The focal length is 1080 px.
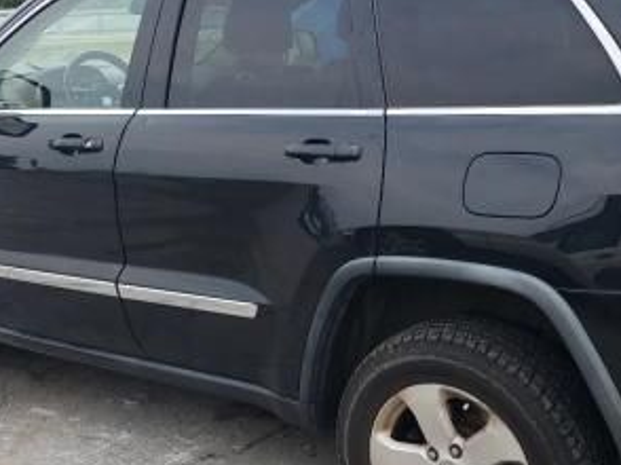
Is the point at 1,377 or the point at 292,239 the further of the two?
the point at 1,377

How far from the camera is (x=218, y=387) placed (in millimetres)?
3638

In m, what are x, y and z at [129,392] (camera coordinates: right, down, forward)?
(-0.79, 0.70, 4.72)

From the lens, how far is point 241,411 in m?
4.46

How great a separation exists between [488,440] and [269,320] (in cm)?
82

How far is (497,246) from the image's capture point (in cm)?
278

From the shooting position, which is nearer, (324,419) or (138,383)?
(324,419)

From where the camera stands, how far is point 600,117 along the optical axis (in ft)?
8.81

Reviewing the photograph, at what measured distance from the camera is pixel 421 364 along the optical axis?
297 cm

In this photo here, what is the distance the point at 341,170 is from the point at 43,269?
1460mm

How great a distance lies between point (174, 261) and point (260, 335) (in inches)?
16.6

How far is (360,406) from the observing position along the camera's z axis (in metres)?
3.15

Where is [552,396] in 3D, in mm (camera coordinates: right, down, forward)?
(633, 428, 2793)

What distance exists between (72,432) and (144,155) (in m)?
1.33

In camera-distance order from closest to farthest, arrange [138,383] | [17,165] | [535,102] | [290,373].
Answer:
[535,102] → [290,373] → [17,165] → [138,383]

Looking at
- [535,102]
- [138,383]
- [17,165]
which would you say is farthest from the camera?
[138,383]

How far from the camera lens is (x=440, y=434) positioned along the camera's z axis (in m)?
3.01

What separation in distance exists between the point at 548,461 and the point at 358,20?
138cm

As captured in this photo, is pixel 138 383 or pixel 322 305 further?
pixel 138 383

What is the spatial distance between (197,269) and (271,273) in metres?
0.33

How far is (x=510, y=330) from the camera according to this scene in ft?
9.67

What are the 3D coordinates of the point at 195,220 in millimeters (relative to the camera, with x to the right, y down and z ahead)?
(-368, -36, 3494)

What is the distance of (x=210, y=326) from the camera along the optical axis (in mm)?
3547
